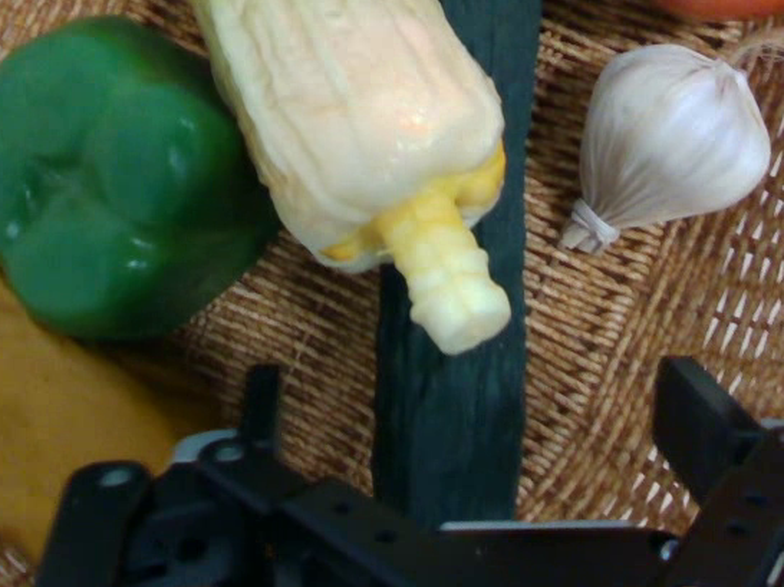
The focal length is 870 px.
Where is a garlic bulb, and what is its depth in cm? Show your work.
Position in the image: (669, 132)
Edge pixels: (660, 224), (697, 51)
Span in the image = √((697 − 660)² + (224 − 51)²) = 177 px
Physical span ≈ 4.5 cm
Distance from the camera = focal length × physical span / span in the image = 870 × 4.5 / 177 = 22.1 cm
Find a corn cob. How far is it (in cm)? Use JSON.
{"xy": [353, 104], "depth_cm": 16.5}
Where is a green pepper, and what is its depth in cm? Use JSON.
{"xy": [102, 175], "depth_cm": 18.6}
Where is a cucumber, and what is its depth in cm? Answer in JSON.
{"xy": [463, 419], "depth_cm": 19.0}
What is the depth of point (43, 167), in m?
0.189
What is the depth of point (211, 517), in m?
0.132
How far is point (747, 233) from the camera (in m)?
0.244
